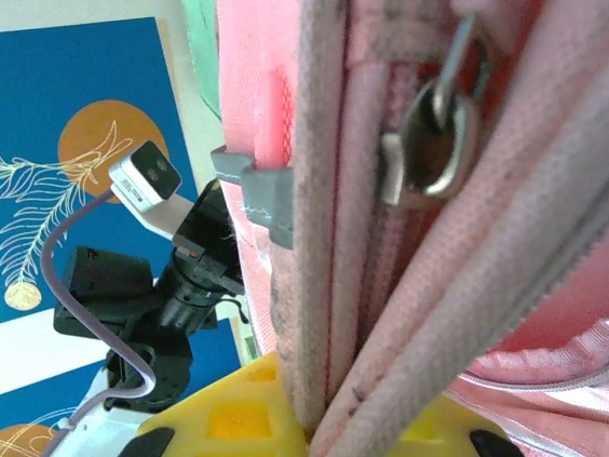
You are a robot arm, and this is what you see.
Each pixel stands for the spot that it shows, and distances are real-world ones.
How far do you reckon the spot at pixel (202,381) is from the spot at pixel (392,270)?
87.4 cm
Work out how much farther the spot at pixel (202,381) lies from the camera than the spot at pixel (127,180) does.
54.9 cm
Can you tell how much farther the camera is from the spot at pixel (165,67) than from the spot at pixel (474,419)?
60.2 cm
